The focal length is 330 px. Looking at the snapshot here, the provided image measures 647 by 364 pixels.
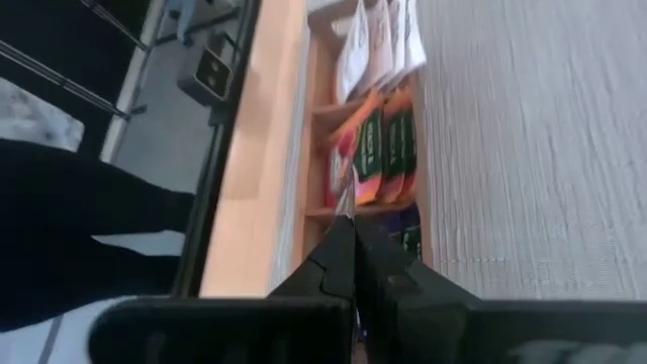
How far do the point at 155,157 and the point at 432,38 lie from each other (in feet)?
5.925

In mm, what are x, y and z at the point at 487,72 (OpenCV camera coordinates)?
(125, -82, 242)

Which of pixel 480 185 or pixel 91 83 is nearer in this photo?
pixel 480 185

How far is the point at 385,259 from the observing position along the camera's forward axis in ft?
0.244

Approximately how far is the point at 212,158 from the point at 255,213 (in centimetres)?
8.8

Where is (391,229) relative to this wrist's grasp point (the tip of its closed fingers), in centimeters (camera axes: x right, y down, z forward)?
(2.8, 0.7, 6.9)

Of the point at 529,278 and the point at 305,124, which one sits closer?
the point at 529,278

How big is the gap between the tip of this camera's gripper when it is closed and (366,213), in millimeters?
81

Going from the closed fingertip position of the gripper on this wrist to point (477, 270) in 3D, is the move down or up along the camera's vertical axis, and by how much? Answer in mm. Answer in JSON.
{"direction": "down", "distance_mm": 36}

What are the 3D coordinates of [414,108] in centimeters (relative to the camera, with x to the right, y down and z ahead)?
(5.7, -4.5, 19.8)

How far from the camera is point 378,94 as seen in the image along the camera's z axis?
0.703 feet

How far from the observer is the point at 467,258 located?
0.204 m

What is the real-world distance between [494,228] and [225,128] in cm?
26.7

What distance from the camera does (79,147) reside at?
1.779m

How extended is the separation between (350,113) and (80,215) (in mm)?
809

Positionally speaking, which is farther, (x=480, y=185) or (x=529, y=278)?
(x=480, y=185)

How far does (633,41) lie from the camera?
0.207 m

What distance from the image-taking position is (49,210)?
70.4 centimetres

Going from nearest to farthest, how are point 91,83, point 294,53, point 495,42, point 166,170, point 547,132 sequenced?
1. point 547,132
2. point 495,42
3. point 294,53
4. point 166,170
5. point 91,83

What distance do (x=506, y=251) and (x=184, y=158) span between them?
5.514ft

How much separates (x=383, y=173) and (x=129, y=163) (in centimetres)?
202.6

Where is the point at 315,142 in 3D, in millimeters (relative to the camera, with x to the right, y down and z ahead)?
(-4, -29, 234)

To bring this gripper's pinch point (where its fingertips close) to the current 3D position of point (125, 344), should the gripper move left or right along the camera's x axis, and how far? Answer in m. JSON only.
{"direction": "left", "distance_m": 0.031}

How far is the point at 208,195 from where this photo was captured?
12.52 inches

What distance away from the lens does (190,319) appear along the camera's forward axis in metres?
0.033

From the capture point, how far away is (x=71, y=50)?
1.815 metres

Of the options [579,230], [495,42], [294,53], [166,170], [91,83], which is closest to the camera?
[579,230]
